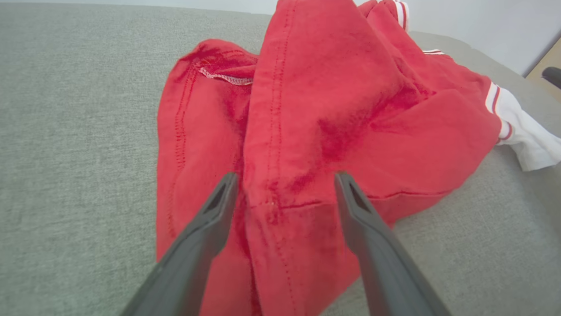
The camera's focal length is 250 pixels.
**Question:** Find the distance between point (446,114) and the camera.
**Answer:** 209mm

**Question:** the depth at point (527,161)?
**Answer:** 220mm

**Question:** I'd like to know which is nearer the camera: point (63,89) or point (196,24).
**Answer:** point (63,89)

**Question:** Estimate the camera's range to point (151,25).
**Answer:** 267mm

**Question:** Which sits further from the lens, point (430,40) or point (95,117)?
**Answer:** point (430,40)

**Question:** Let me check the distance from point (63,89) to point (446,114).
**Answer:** 302mm

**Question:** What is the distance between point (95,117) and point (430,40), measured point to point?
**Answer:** 582mm

